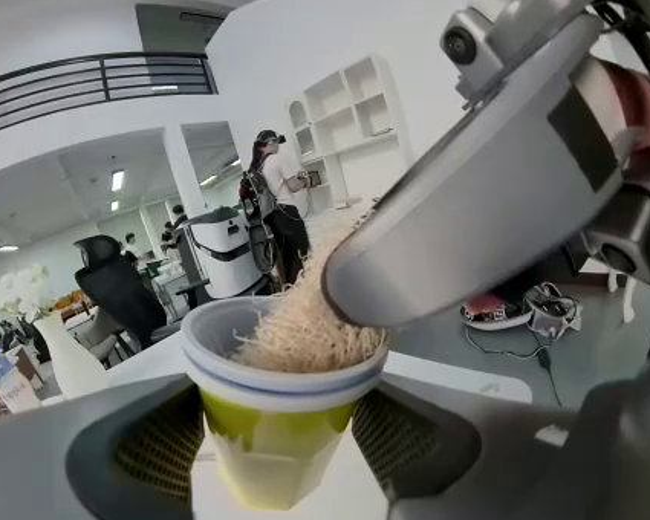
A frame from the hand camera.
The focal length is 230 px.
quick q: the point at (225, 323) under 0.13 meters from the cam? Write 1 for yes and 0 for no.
1
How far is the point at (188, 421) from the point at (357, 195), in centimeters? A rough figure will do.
224 centimeters
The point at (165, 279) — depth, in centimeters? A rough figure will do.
238 centimeters
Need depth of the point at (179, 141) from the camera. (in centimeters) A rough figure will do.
233 centimeters
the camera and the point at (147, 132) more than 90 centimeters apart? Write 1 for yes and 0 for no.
1
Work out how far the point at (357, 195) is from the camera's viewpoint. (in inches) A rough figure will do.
86 inches
